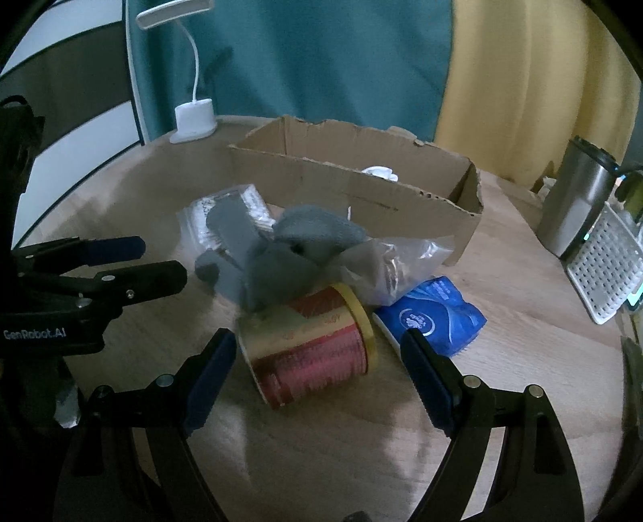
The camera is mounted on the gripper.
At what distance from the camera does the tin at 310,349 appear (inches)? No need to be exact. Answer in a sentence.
In camera coordinates, the tin at 310,349 has a depth of 4 in.

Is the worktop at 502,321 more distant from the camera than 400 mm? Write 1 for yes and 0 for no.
0

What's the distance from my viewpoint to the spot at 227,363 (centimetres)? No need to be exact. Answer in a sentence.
From where the picture was taken, the spot at 227,363 is about 10 cm away.

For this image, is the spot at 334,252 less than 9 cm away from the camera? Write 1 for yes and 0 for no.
0

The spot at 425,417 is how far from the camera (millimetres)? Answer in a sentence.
The distance between the lens and the spot at 425,417 is 122 mm.

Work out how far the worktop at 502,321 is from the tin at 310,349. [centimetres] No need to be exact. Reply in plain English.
Straight-line distance, the worktop at 502,321 to the tin at 310,349: 18 cm.

